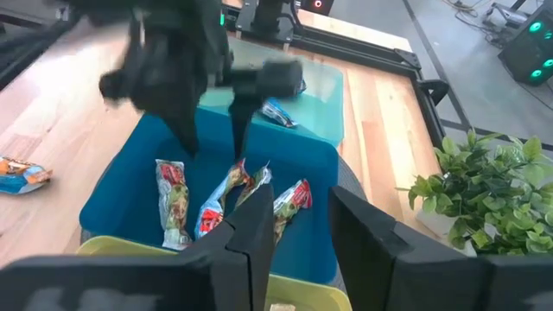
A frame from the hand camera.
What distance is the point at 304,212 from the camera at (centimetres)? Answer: 38.7
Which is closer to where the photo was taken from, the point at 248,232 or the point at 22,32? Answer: point at 248,232
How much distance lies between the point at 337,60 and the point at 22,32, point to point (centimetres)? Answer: 60.8
